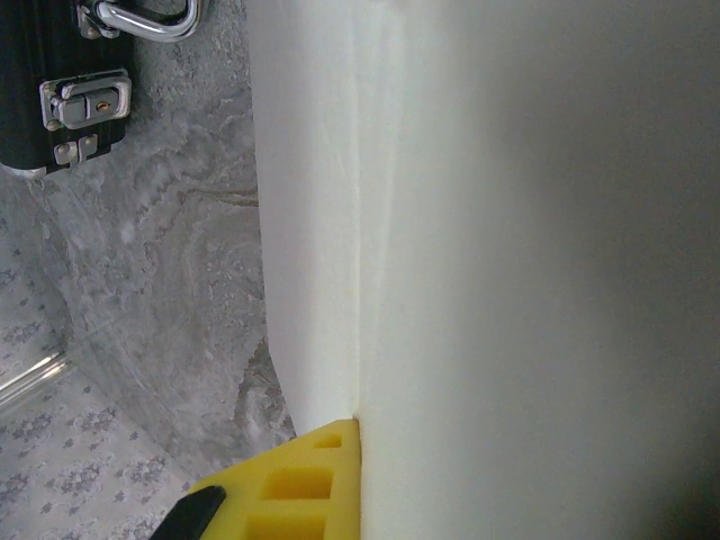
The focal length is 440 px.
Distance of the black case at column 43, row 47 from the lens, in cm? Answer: I'd estimate 17.4 cm.
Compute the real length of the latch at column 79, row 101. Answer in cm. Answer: I'd say 3.8 cm.
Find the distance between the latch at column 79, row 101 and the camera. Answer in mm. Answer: Depth: 196 mm.
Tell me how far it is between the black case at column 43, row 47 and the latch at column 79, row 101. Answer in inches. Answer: It comes to 1.0 in.
